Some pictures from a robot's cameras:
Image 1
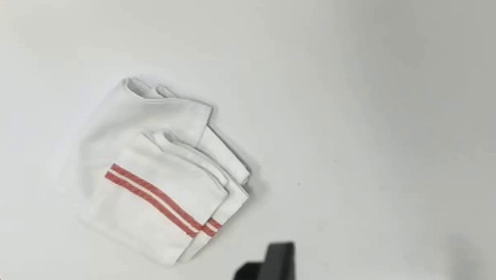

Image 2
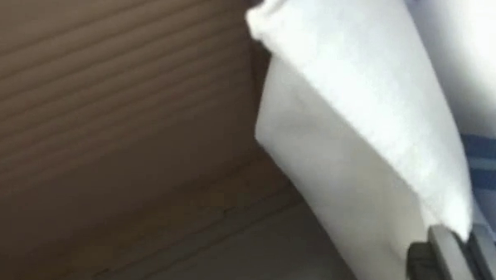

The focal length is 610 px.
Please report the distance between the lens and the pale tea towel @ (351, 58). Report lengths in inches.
6.0 inches
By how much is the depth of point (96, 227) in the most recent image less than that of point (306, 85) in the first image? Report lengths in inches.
13.6 inches
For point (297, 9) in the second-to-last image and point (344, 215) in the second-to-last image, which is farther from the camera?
point (344, 215) in the second-to-last image
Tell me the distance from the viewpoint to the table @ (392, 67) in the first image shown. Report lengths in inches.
27.9 inches
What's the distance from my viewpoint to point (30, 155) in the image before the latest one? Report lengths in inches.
33.0 inches
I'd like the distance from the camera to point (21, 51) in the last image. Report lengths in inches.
10.5 inches
